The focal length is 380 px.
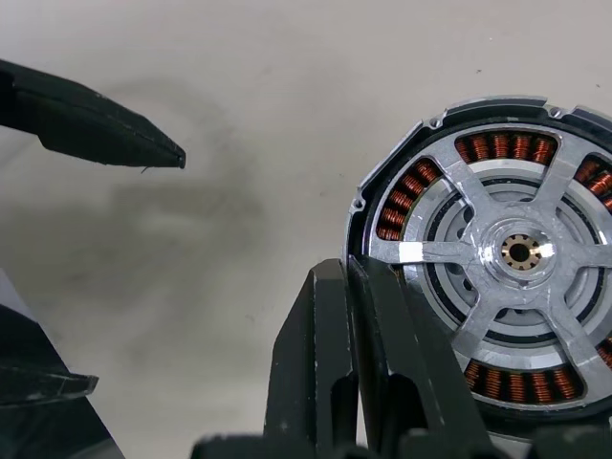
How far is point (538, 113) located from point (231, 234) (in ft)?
0.380

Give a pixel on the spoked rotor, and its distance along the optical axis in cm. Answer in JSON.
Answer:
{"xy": [520, 253], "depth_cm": 9.1}

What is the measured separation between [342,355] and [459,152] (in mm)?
63

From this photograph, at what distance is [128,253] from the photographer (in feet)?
0.540

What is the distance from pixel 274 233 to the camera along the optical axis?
0.159 meters

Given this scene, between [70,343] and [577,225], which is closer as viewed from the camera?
[577,225]

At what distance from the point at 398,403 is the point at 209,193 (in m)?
0.129

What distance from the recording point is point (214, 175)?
171 mm

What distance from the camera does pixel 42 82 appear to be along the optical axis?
118mm

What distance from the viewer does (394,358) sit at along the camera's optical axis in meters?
0.062

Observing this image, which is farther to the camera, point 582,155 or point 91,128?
point 91,128

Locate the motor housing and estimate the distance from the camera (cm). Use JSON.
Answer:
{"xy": [497, 257], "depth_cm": 9.0}

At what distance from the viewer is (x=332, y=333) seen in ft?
0.220

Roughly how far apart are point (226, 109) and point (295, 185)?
0.183ft

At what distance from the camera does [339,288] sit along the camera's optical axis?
3.05 inches

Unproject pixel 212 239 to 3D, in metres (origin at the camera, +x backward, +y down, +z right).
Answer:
(-0.162, 0.004, -0.038)

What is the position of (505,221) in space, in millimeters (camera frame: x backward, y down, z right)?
(-91, -2, 49)

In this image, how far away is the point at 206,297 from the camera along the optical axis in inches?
6.00
